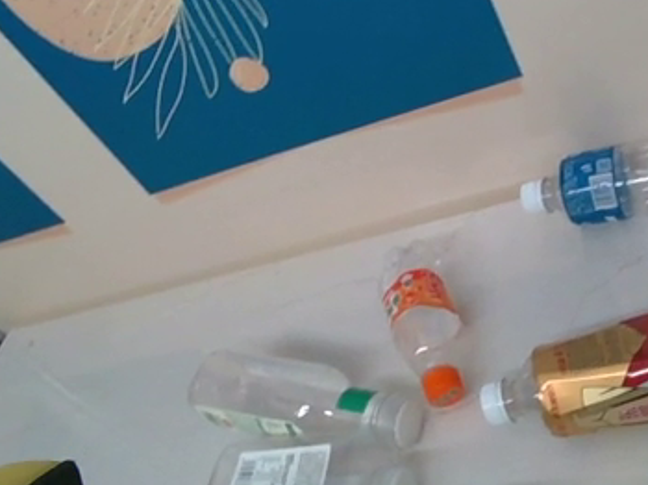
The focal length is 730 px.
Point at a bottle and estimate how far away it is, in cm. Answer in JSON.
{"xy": [256, 395], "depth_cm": 59.9}
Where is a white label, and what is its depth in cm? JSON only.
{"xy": [276, 484], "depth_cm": 53.5}
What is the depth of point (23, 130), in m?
0.723
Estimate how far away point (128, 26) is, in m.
0.625
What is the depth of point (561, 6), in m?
0.576
